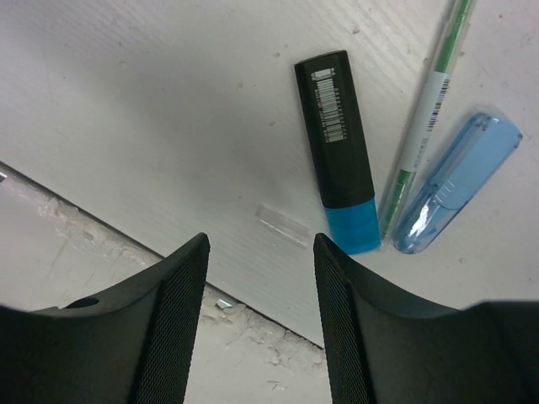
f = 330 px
In this image, is the blue highlighter at <489, 138> narrower than 1 cm?
Answer: No.
Along whichever side is longest, how long is the blue highlighter at <489, 138>?
Answer: Measured along its longest side, the blue highlighter at <489, 138> is about 8.3 cm.
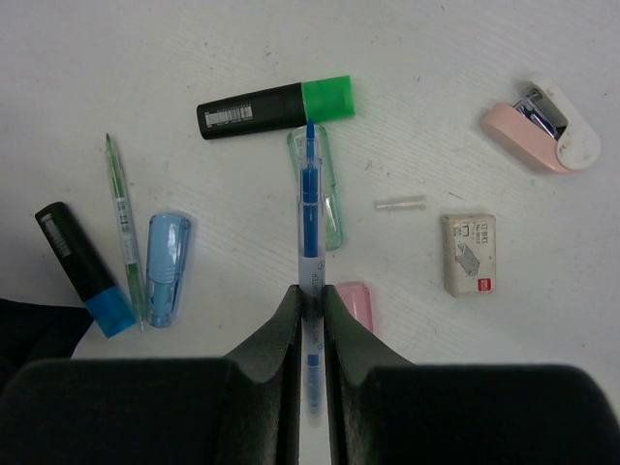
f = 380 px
In this image, is the pink stapler at <541, 130> narrower than 2.3 cm?
Answer: No.
